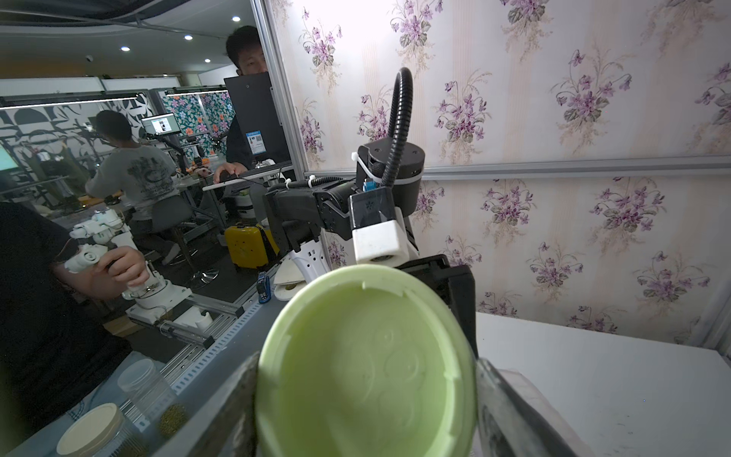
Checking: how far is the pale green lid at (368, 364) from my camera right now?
About 3.7 in.

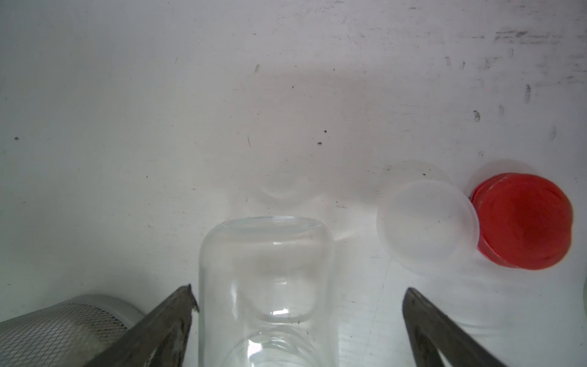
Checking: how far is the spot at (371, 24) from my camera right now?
About 7.0 in.

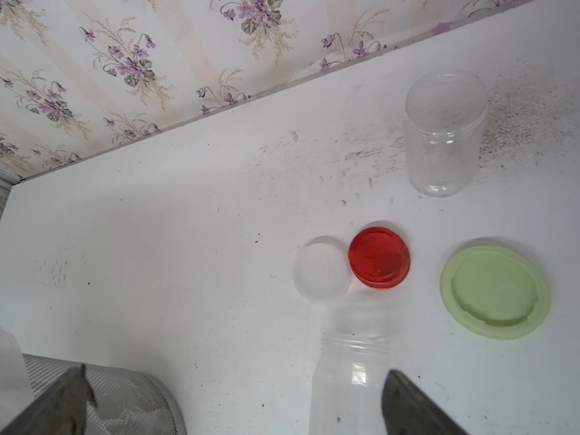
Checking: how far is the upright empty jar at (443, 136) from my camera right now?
About 11.9 in.

